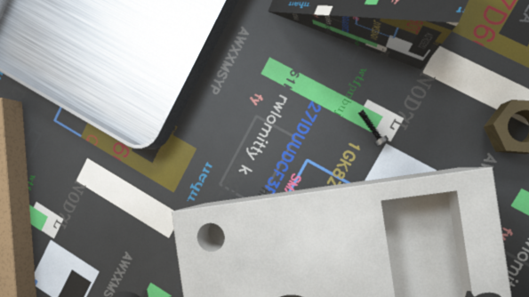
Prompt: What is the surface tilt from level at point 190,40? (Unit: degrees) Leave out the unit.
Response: 0

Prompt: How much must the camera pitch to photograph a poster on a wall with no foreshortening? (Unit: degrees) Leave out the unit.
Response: 78

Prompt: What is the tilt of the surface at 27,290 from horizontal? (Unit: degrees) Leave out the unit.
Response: 90

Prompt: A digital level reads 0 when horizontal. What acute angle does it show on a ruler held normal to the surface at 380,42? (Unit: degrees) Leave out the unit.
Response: 0

